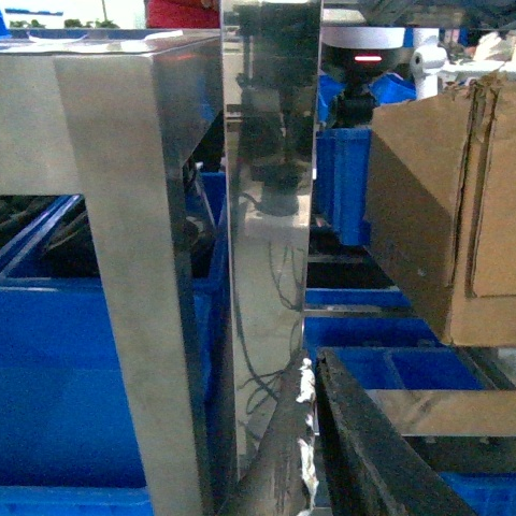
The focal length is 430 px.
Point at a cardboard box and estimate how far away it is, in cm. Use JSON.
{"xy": [488, 201], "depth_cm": 29.9}
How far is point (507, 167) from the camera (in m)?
0.291
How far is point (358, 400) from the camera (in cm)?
7.9
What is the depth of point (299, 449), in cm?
6.8
